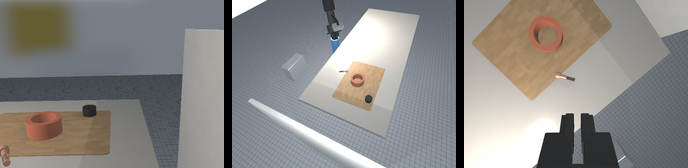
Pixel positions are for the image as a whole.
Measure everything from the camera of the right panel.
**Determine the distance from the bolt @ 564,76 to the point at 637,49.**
approx. 11.9 inches

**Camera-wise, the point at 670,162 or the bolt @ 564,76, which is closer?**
the bolt @ 564,76

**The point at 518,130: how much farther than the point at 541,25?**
approx. 3.1 inches

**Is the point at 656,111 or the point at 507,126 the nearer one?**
the point at 507,126

